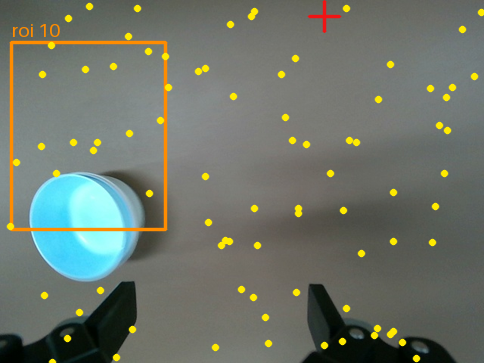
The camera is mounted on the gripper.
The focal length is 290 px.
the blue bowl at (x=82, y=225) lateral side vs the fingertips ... Left.
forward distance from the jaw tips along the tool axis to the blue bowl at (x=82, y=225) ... 18.9cm.
